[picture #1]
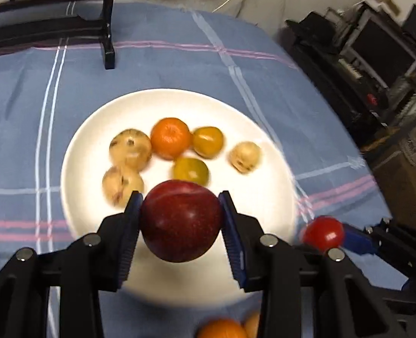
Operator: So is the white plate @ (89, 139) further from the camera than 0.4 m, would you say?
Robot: No.
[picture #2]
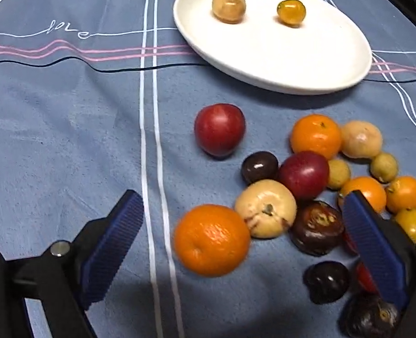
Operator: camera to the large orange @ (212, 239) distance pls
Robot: ~0.154 m.
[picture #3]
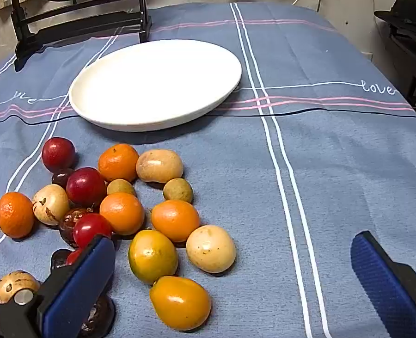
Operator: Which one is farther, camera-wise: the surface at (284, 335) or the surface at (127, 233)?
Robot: The surface at (127, 233).
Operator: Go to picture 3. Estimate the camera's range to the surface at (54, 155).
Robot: ~0.283 m.
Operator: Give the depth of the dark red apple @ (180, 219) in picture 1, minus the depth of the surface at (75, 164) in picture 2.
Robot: -0.106 m.
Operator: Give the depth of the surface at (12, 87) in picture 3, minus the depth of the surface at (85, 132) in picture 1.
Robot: 0.267 m.
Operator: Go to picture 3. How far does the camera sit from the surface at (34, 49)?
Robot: ~0.609 m.
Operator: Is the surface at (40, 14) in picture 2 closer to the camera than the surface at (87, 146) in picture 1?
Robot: No.
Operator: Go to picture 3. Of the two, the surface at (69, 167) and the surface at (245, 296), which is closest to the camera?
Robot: The surface at (245, 296).
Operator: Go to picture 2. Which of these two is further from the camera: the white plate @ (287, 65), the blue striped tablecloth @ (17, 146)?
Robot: The white plate.
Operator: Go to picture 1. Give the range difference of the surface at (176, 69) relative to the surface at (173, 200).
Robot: ~0.254 m.
